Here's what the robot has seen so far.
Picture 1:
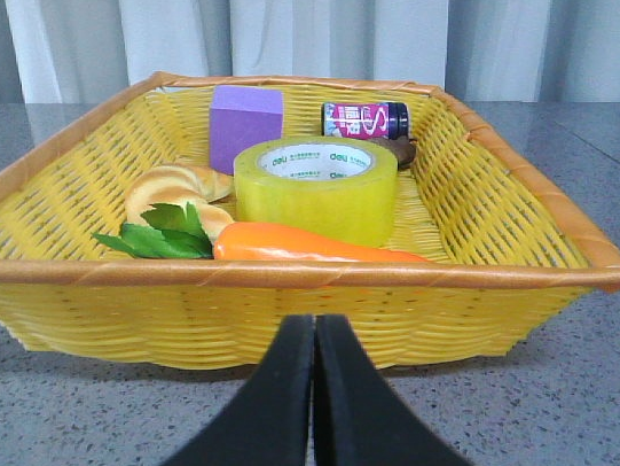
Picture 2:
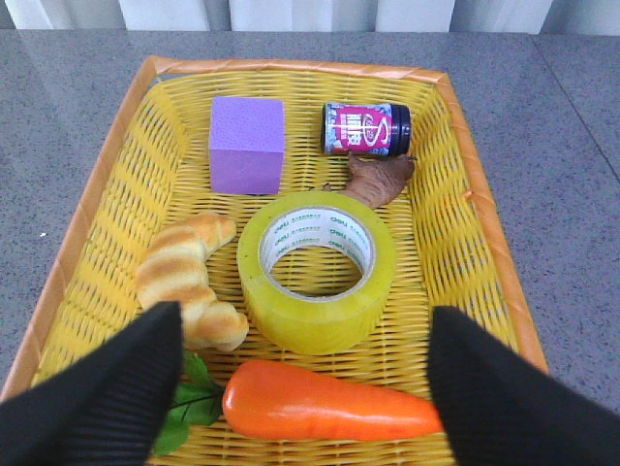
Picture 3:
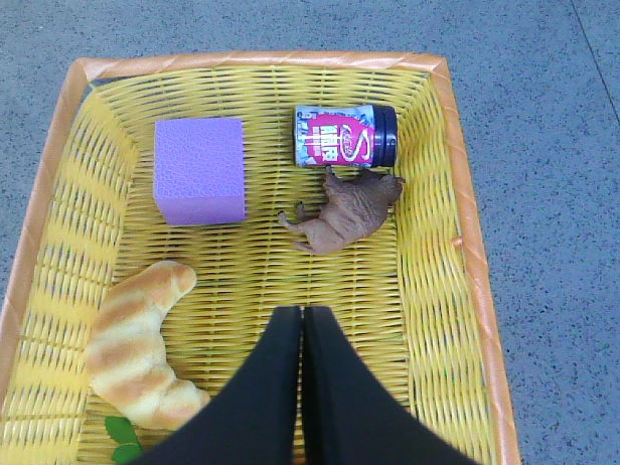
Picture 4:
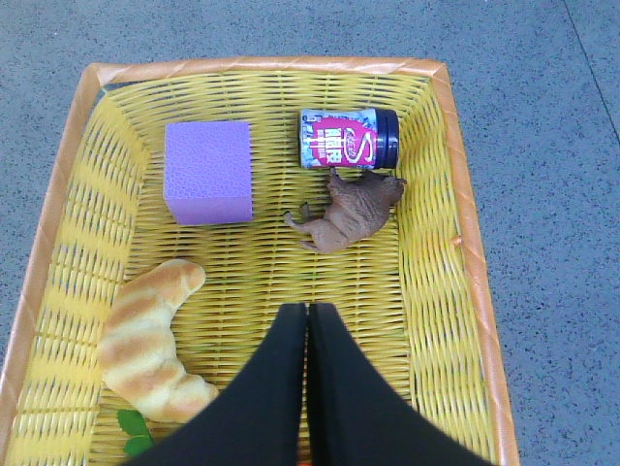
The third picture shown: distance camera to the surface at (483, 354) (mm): 299
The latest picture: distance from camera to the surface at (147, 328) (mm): 318
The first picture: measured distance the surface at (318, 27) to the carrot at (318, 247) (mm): 476
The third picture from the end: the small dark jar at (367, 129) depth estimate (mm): 430
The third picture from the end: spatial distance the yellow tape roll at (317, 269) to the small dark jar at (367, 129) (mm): 137
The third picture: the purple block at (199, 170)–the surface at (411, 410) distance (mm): 216
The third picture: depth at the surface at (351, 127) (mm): 372
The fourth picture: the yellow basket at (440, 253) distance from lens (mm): 339
